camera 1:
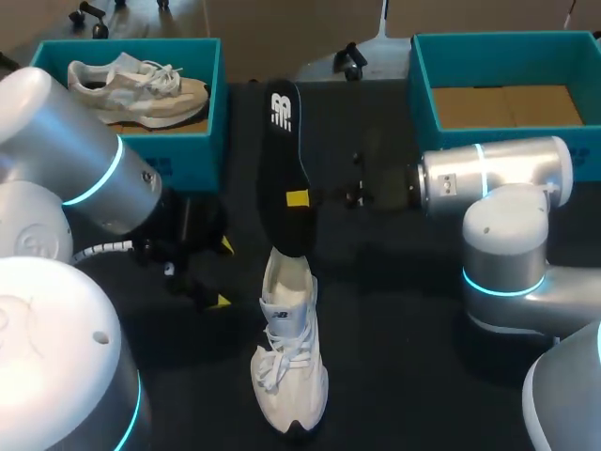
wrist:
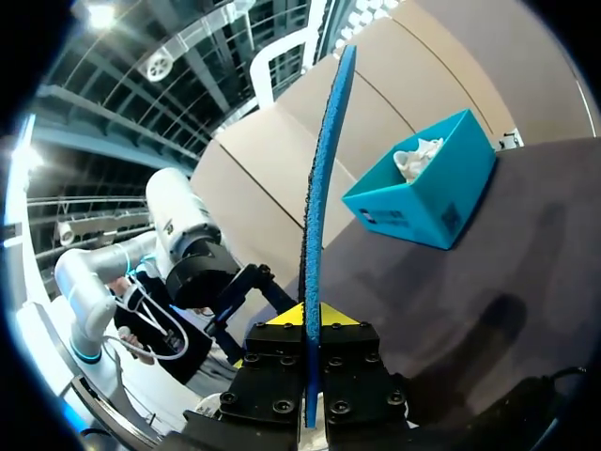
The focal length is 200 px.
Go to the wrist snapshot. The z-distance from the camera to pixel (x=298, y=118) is 1.70 meters.
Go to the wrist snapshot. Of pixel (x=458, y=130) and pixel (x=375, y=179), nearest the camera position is pixel (x=458, y=130).
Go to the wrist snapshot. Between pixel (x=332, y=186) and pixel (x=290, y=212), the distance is 0.47 meters.
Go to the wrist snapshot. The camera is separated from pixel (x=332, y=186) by 1.72 meters.
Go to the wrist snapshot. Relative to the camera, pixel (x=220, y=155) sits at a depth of 1.43 meters.
